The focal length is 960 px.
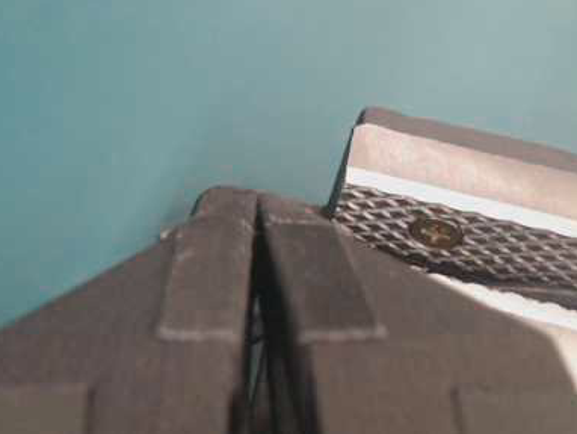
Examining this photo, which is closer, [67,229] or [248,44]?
[67,229]

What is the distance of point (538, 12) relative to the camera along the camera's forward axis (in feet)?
1.063

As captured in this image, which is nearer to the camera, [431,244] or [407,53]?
[431,244]

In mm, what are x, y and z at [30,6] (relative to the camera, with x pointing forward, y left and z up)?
(284, 78, 64)

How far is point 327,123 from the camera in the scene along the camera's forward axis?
0.280 meters

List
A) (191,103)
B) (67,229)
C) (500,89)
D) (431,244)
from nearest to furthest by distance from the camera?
(431,244) → (67,229) → (191,103) → (500,89)

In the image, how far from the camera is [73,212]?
0.810 feet

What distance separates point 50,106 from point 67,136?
1.2 cm

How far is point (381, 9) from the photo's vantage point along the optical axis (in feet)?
1.024

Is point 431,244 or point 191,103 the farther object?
point 191,103

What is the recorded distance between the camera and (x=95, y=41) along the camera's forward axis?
282mm

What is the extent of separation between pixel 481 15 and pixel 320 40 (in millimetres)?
57

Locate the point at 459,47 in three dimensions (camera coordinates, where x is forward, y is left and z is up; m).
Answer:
(0.308, -0.055, 0.054)

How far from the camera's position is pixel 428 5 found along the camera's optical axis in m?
0.317

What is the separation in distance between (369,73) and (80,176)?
96 millimetres

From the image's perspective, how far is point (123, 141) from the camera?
0.264 m

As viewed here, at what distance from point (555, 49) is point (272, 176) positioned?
0.366 feet

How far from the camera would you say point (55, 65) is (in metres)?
0.273

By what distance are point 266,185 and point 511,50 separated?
0.333 ft

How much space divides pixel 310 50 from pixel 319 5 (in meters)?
0.021

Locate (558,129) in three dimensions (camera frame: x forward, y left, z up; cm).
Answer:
(29.5, -8.1, 2.7)

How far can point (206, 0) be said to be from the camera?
301 millimetres

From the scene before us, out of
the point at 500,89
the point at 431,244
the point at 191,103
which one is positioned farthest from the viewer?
the point at 500,89
